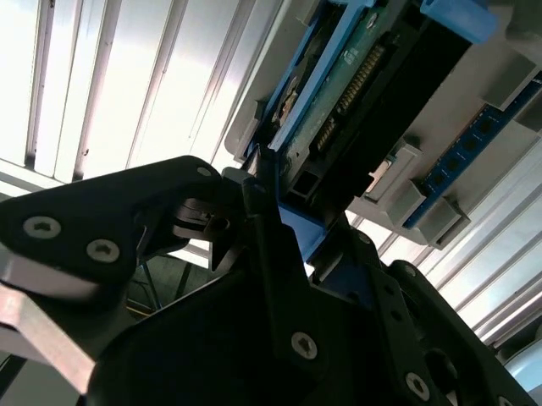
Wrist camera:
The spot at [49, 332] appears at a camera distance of 6 centimeters.
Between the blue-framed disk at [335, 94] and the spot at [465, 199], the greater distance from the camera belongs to the spot at [465, 199].
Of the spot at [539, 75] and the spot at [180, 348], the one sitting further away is the spot at [539, 75].
